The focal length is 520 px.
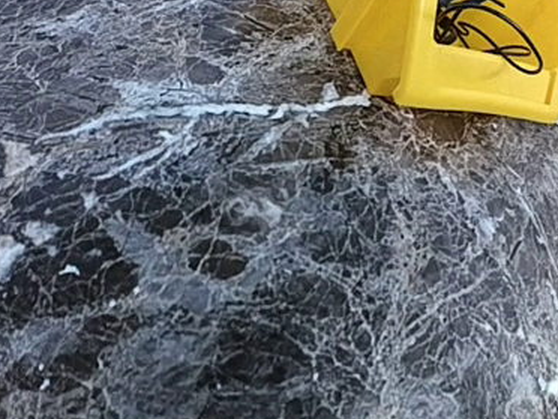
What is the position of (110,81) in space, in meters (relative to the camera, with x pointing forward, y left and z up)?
(0.186, 0.064, 0.049)

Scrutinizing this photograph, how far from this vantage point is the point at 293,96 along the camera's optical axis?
219 millimetres

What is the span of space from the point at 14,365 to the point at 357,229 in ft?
0.428

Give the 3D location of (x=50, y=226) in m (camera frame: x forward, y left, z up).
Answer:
(0.150, 0.071, -0.005)

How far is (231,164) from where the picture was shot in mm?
188

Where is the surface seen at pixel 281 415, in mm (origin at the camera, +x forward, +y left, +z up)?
(148, -1, -62)

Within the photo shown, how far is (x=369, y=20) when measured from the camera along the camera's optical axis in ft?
0.736

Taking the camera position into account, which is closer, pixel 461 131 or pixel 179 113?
pixel 179 113

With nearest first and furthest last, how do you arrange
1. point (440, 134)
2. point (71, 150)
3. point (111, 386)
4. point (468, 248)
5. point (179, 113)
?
1. point (111, 386)
2. point (71, 150)
3. point (179, 113)
4. point (468, 248)
5. point (440, 134)

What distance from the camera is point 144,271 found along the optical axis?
155mm

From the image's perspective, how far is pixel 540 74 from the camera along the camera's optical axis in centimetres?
24.0

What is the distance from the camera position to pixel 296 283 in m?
0.174

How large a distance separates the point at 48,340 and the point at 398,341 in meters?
0.118

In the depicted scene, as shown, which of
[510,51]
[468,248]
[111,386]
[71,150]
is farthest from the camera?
[510,51]

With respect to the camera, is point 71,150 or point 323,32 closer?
point 71,150

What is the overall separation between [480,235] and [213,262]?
0.417ft

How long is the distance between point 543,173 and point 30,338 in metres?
0.271

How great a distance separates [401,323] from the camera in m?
0.182

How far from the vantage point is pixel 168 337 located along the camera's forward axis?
14.7cm

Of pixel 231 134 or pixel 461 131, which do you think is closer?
pixel 231 134

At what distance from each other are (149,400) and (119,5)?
16.6cm

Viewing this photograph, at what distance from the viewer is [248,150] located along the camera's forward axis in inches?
7.66

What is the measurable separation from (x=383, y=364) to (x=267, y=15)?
0.171m
